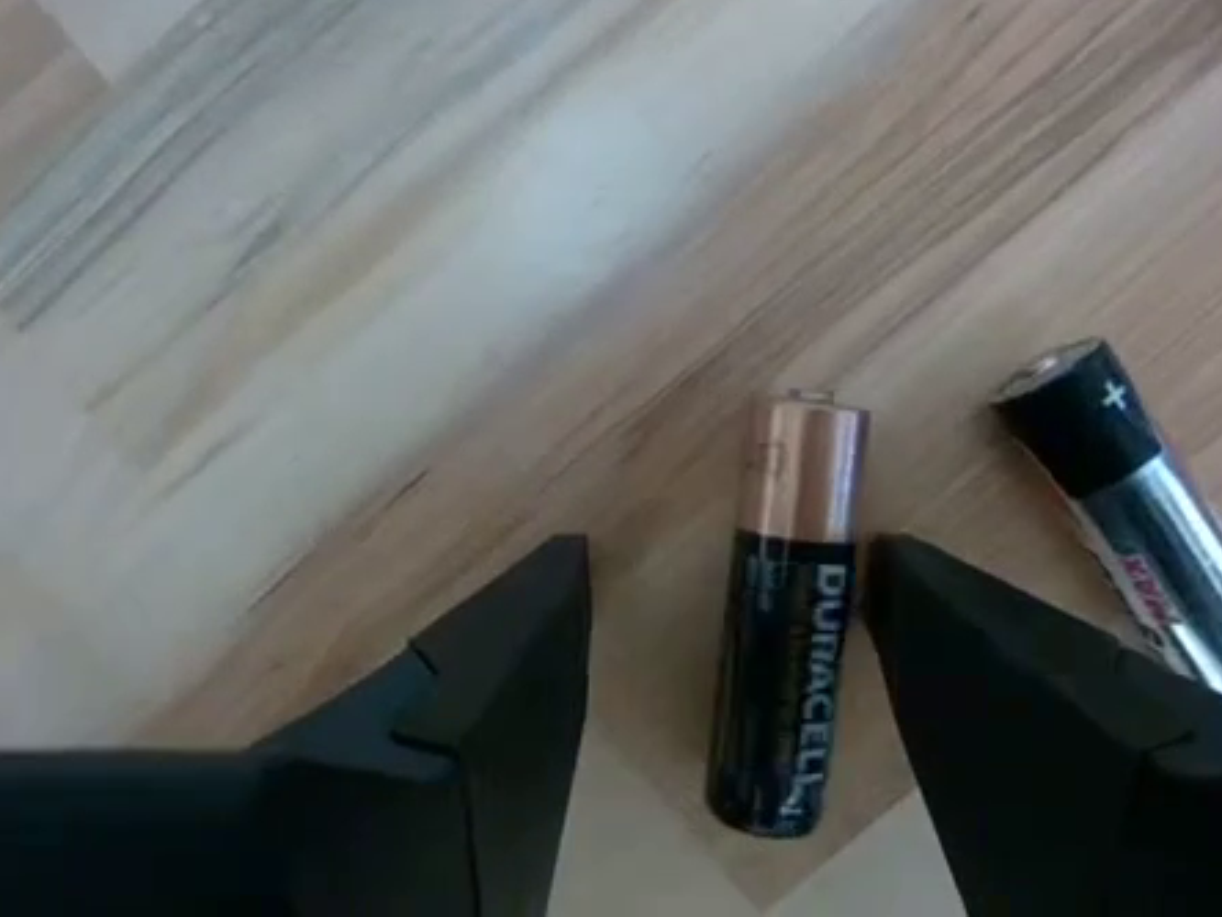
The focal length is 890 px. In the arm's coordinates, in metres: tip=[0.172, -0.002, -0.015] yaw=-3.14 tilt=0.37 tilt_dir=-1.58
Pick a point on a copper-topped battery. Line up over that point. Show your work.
Copper-topped battery: at (794, 618)
Going straight down, the gripper lands at: (727, 585)
Error right in the picture ~ 0.006 m
Error up in the picture ~ -0.001 m
Picture right, in the arm's axes = (cos(yaw), sin(yaw)) = (cos(-3.14), sin(-3.14)) = (-1.000, -0.002)
Picture up, in the arm's axes = (-sin(yaw), cos(yaw)) = (0.002, -1.000)
Move = error right * picture right + error up * picture up = 0.006 * (-1.000, -0.002) + (-0.001) * (0.002, -1.000) = (-0.006, 0.001) m
Target = tip + move = (0.172, -0.002) + (-0.006, 0.001) = (0.166, -0.001) m
Distance to move = sqrt((-0.006)**2 + 0.001**2) = 0.006 m
Lined up to begin with (within 0.02 m)? 0.006 < 0.02, so yes
